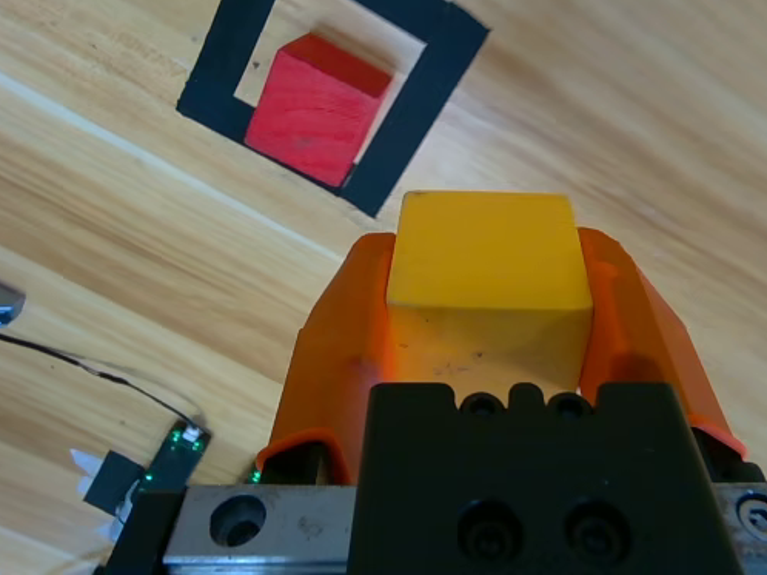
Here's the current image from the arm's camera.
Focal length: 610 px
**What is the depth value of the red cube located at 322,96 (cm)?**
About 22.0 centimetres from the camera.

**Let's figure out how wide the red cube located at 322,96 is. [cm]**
Best guess: 4.0 centimetres.

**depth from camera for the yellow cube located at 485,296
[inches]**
4.7 inches from the camera.

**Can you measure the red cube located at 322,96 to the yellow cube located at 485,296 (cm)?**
Approximately 12.9 centimetres.

